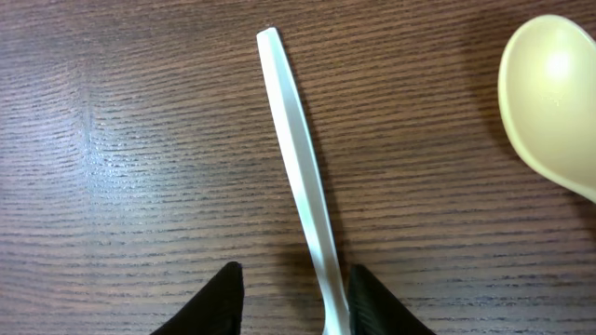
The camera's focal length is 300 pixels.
the surface at (359, 130)-the surface at (19, 214) closer to camera = The surface at (359, 130).
the surface at (38, 127) camera distance = 4.9 in.
camera depth of the surface at (40, 105) = 4.9 in.
the surface at (314, 19) range from camera = 4.2 in.
the surface at (198, 155) depth = 4.4 in.
range to the surface at (143, 107) = 4.6 in.
range the surface at (314, 19) to the surface at (198, 155) = 2.5 in.
Euclidean distance the surface at (40, 105) to the surface at (359, 130) = 5.1 in.
